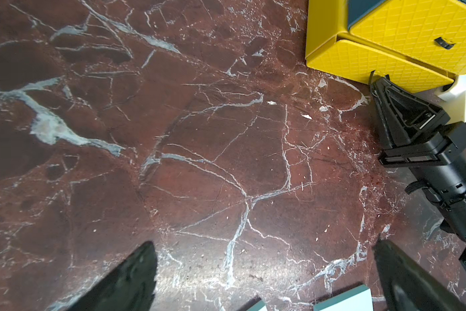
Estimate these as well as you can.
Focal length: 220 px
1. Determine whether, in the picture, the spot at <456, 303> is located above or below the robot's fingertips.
below
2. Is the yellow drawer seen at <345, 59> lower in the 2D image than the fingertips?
no
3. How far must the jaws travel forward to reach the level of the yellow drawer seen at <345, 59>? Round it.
about 20 cm
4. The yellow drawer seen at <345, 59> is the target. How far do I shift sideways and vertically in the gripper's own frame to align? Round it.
right by 9 cm / up by 3 cm
